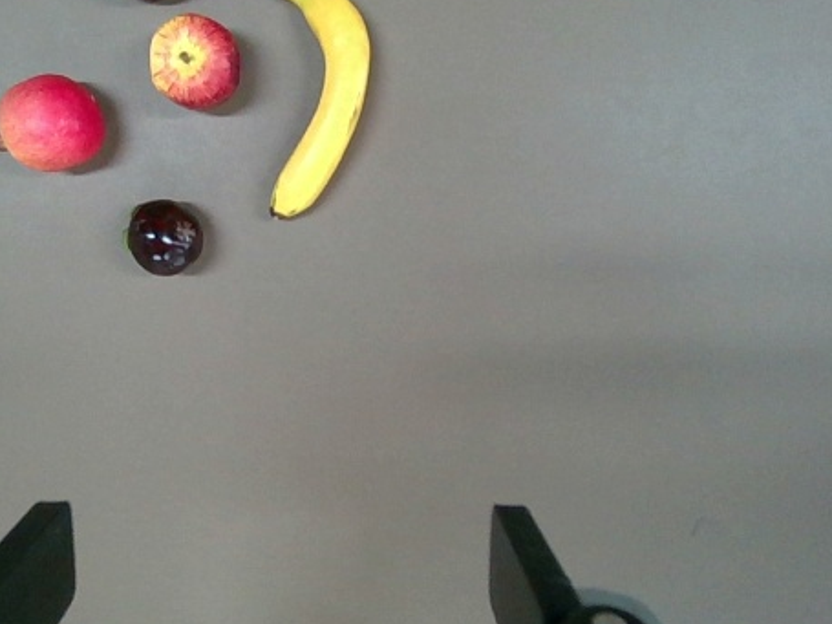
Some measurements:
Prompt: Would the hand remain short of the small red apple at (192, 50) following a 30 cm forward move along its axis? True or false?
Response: true

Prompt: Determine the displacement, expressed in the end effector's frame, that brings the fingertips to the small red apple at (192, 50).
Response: 0.089 m to the left; 0.194 m up; 0.376 m forward

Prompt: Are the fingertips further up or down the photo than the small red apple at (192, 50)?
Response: down

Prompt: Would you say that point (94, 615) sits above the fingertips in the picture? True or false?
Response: false

